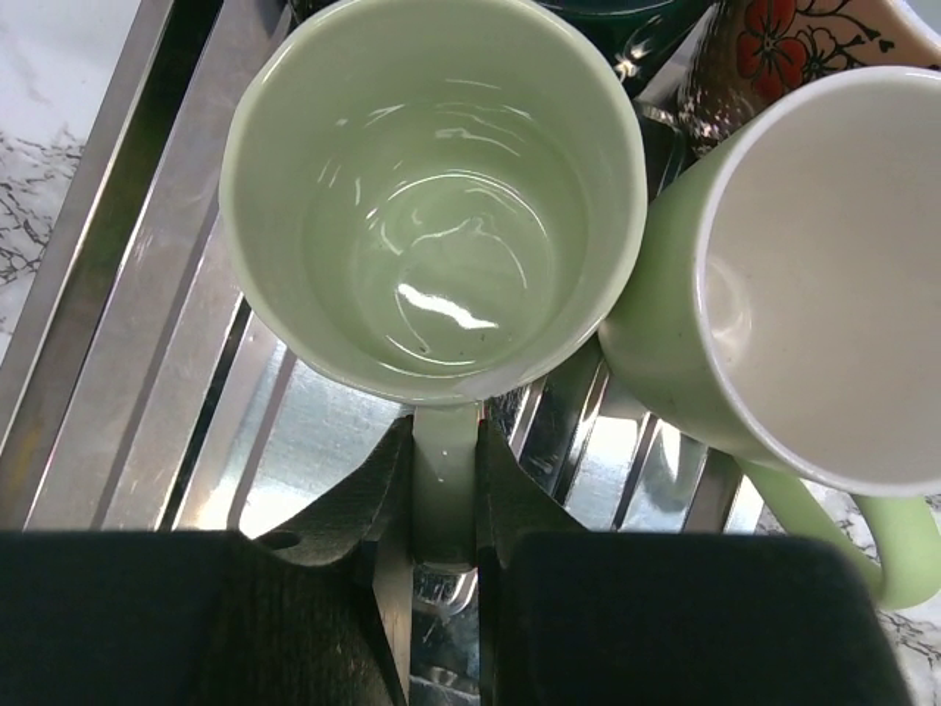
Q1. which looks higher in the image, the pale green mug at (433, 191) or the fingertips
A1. The pale green mug at (433, 191).

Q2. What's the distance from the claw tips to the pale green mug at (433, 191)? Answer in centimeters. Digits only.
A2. 6.7

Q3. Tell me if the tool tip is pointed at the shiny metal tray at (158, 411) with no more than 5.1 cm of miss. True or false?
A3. False.

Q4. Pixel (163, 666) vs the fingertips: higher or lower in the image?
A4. Lower.

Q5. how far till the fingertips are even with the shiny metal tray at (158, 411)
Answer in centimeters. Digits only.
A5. 3.4

